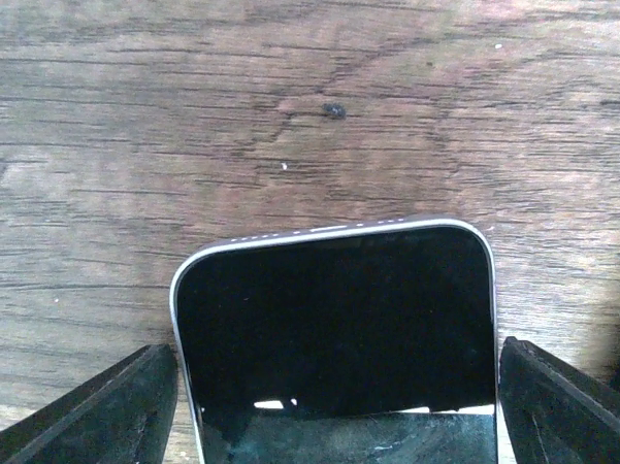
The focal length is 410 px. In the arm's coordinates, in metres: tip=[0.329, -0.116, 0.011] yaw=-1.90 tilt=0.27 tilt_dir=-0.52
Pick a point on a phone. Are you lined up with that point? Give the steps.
Phone: at (332, 320)
Where the gripper would land: (336, 367)
Error right in the image ~ 0.000 m
Error up in the image ~ 0.014 m
Image right, in the arm's axes = (cos(yaw), sin(yaw)) = (cos(-1.90), sin(-1.90)) = (-0.323, -0.946)
Image up, in the arm's axes = (-sin(yaw), cos(yaw)) = (0.946, -0.323)
Move = error right * image right + error up * image up = 0.000 * (-0.323, -0.946) + 0.014 * (0.946, -0.323) = (0.013, -0.005) m
New position = tip + move = (0.329, -0.116) + (0.013, -0.005) = (0.342, -0.121) m
Length of the move = sqrt(0.013**2 + (-0.005)**2) = 0.014 m
Lined up (within 0.02 m)? 0.014 < 0.02, so yes
